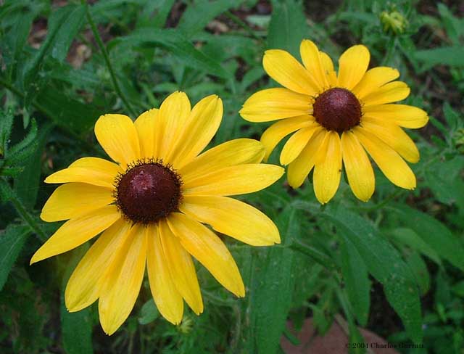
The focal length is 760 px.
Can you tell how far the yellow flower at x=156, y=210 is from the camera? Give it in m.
About 0.215m
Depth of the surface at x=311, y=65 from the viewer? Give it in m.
About 0.255m
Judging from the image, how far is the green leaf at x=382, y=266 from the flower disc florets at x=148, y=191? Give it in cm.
About 8.8cm
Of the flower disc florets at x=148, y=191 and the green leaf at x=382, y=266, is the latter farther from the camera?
Yes
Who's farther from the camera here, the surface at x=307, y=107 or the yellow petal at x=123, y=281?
The surface at x=307, y=107
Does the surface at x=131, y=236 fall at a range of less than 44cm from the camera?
Yes
